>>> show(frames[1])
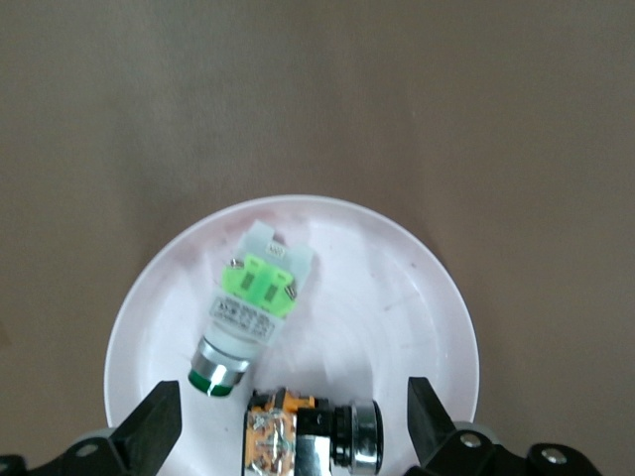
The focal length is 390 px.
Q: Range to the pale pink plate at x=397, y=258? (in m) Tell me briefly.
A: 0.204 m, roughly.
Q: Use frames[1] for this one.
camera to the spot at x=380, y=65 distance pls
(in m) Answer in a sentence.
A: Its depth is about 0.204 m.
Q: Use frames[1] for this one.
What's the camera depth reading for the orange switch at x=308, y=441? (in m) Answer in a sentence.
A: I'd say 0.181 m.
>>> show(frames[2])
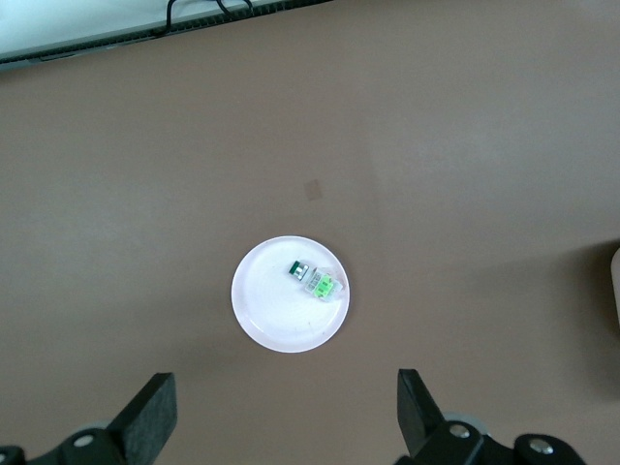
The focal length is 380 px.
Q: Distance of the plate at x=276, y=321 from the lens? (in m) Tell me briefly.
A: 0.607 m.
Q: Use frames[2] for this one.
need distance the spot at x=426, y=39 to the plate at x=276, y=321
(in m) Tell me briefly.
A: Straight line: 0.504 m.
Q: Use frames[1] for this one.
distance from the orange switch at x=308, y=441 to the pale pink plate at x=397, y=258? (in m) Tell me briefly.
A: Just about 0.100 m.
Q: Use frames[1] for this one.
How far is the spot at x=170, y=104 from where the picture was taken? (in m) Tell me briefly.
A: 0.197 m.
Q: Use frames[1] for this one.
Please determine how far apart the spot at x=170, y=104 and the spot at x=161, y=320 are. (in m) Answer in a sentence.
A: My estimate is 0.111 m.
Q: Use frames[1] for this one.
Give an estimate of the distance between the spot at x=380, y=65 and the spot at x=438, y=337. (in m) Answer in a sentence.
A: It comes to 0.150 m.
